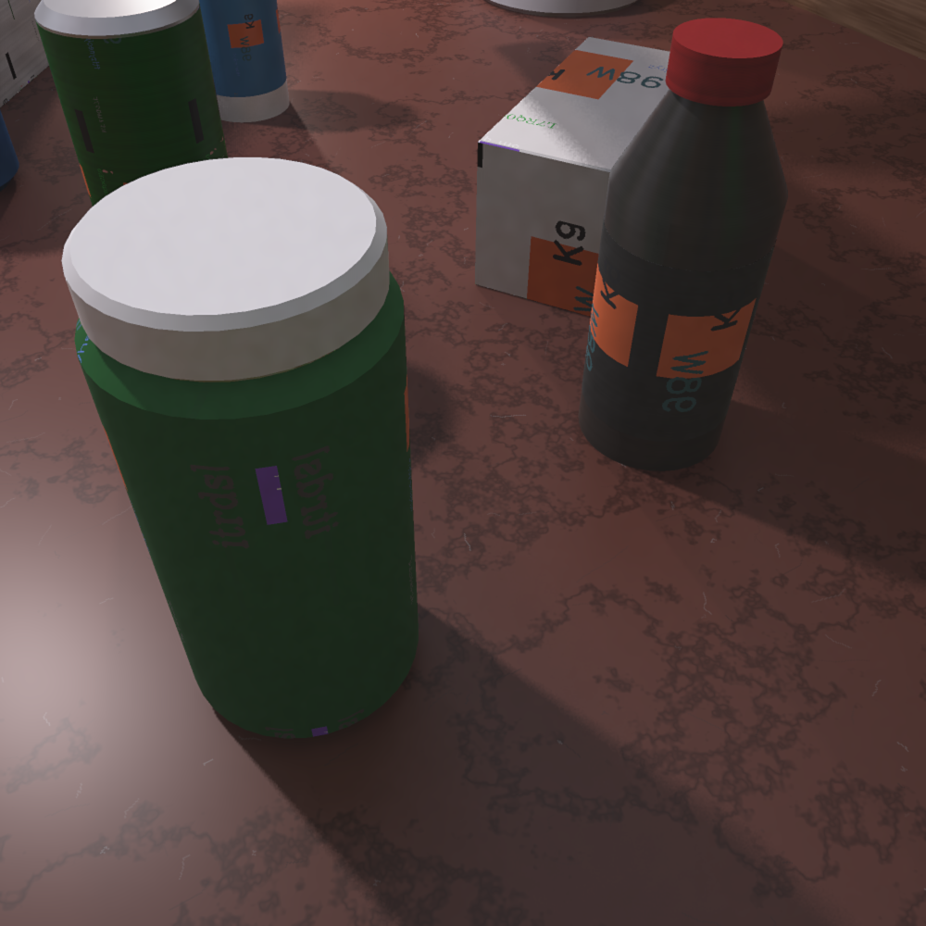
Euclidean distance point (132, 474) to the bottle at (684, 252): 0.170 m
the jar at (259, 428) camera range: 0.171 m
range to the bottle at (684, 252): 0.271 m
camera depth of point (807, 608): 0.292 m
